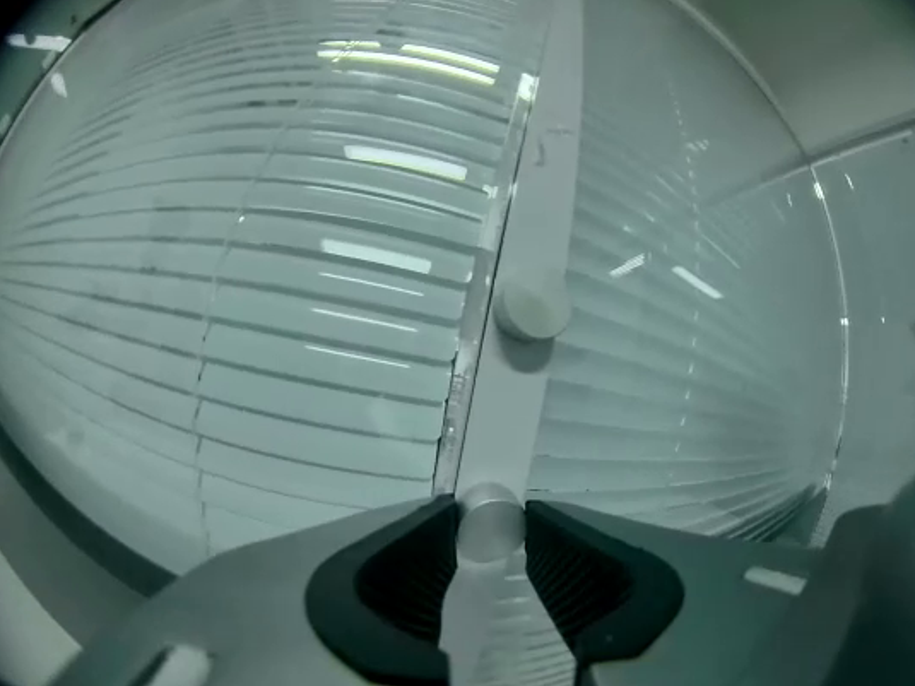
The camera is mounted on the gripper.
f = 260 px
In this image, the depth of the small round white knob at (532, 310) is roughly 0.10 metres.
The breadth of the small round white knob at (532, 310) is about 0.03 metres.
